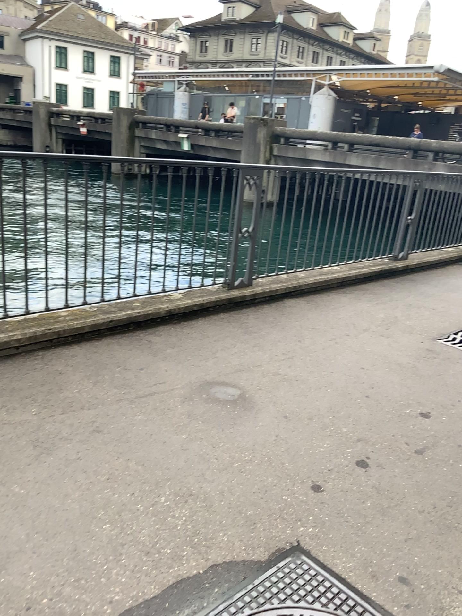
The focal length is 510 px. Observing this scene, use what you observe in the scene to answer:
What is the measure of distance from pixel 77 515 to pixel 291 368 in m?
1.70

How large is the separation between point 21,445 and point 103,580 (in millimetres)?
819

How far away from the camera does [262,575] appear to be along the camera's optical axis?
167 centimetres

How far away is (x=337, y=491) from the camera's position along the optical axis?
2107 mm

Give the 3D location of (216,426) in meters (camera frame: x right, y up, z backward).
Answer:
(-0.07, -0.61, -2.50)

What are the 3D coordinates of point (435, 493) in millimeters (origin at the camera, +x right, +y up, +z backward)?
(854, -798, -2133)

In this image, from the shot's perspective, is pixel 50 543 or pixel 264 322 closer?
pixel 50 543

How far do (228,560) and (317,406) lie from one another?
121 cm

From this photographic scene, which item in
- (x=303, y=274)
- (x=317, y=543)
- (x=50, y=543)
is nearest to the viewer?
(x=50, y=543)

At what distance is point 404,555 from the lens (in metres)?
1.79

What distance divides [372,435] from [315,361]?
872 mm

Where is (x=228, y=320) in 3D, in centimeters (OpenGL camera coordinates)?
(-1, -14, -390)

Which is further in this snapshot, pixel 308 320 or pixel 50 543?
pixel 308 320

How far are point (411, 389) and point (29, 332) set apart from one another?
2.32 meters

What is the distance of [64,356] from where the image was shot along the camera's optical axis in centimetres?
305

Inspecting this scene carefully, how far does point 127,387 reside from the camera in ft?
9.08

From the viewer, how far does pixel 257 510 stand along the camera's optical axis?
6.41 feet

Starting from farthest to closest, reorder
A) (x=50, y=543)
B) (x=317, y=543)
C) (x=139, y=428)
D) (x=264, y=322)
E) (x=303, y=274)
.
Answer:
(x=303, y=274)
(x=264, y=322)
(x=139, y=428)
(x=317, y=543)
(x=50, y=543)

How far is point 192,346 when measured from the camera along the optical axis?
11.0 ft

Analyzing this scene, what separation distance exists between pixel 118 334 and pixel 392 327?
7.09 ft

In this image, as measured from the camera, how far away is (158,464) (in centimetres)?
216

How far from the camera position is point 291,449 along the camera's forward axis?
236 cm

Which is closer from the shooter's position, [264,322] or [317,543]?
[317,543]
